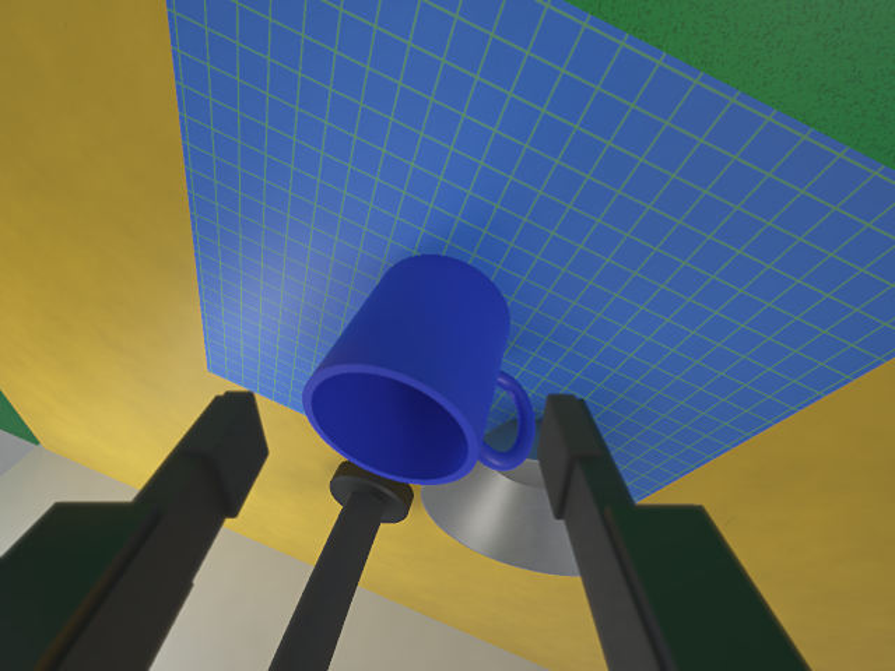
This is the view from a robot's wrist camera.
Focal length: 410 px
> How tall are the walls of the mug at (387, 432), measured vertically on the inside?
approx. 9.2 centimeters
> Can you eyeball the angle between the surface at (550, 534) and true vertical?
approx. 33 deg
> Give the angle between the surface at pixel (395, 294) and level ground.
approx. 90 deg
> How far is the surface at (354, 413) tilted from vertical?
approx. 0 deg
